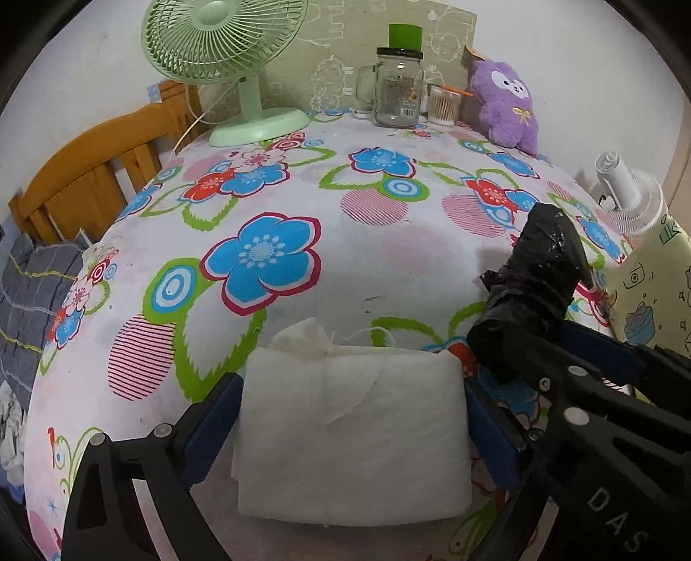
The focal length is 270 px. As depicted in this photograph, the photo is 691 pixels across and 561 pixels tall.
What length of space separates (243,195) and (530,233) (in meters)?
0.23

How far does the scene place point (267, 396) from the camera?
8.9 centimetres

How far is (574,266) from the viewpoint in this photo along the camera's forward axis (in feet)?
0.33

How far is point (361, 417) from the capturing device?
85mm

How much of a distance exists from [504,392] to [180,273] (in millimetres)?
211

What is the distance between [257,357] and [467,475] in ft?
0.30

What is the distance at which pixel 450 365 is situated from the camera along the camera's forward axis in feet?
0.32

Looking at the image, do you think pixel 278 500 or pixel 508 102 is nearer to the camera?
pixel 278 500

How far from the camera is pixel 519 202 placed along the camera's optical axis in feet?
0.74

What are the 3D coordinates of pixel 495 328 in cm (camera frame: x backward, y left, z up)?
(-10.7, -6.6, -1.2)

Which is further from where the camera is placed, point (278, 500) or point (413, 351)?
point (413, 351)

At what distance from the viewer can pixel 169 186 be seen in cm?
24.8

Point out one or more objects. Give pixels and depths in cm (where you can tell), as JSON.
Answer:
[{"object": "green desk fan", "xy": [225, 56]}, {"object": "glass mug jar", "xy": [395, 89]}, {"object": "flowered tablecloth", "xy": [268, 259], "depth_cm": 16.5}]

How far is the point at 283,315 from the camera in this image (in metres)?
0.14

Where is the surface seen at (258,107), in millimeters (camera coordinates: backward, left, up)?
(-326, 144, 312)

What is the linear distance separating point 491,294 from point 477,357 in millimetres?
36

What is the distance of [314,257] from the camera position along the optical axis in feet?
0.54

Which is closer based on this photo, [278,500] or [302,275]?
[278,500]
